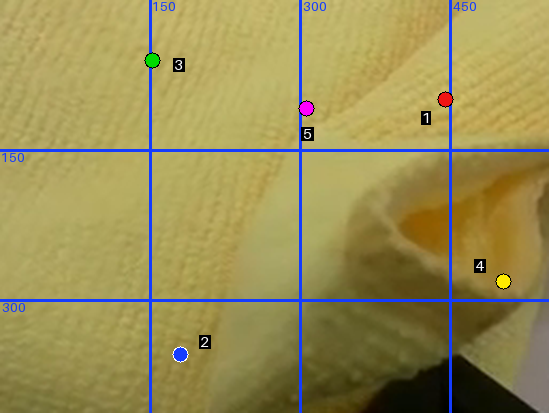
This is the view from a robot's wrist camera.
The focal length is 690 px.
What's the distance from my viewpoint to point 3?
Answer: approximately 4.6 in
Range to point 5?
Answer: approximately 4.6 in
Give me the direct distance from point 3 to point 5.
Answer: approximately 1.0 in
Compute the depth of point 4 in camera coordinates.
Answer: approximately 3.6 in
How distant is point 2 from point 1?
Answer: approximately 2.2 in
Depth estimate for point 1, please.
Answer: approximately 4.2 in
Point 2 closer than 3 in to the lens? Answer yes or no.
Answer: no
